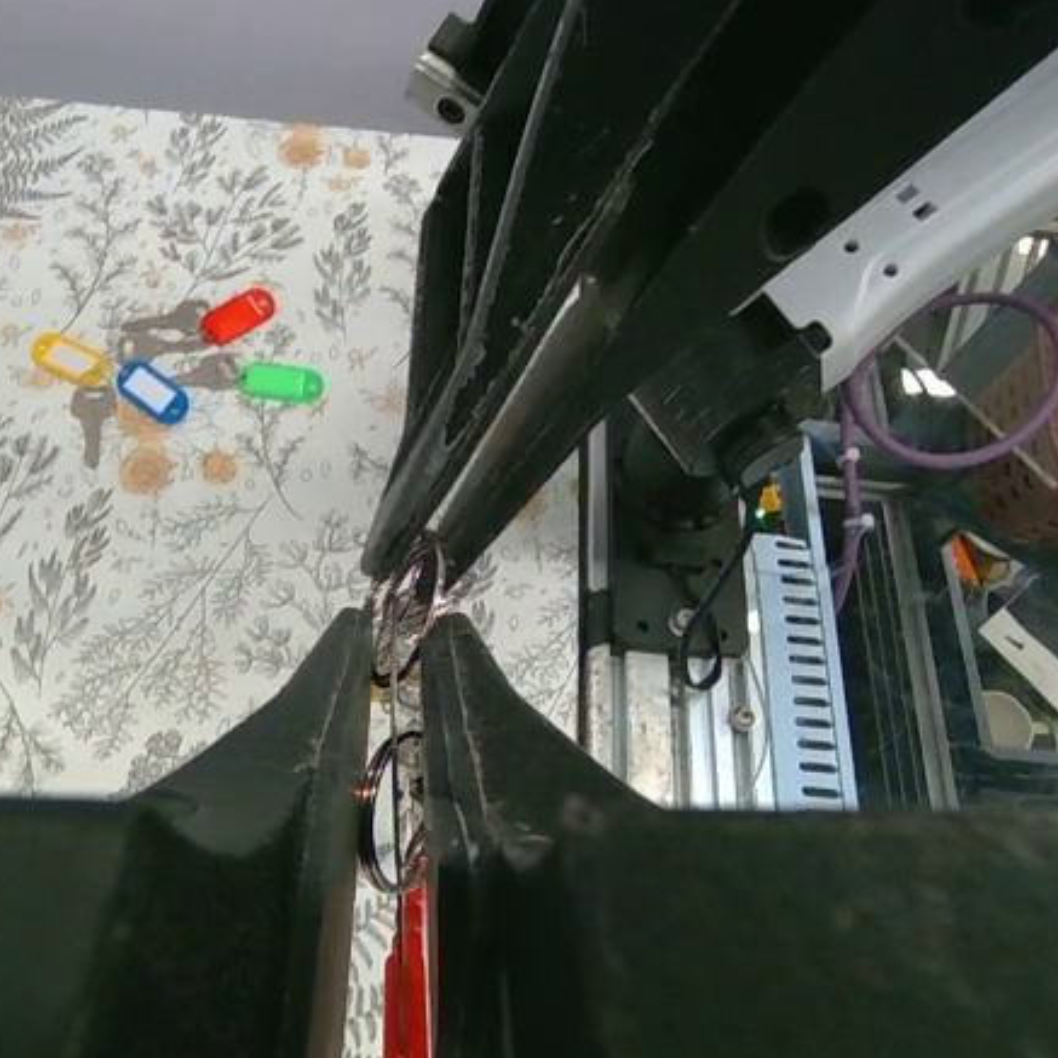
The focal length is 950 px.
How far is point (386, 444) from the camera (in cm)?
52.9
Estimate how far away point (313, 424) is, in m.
0.532
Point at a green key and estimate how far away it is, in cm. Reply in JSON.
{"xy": [272, 381], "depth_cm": 54.1}
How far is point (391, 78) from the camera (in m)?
0.670
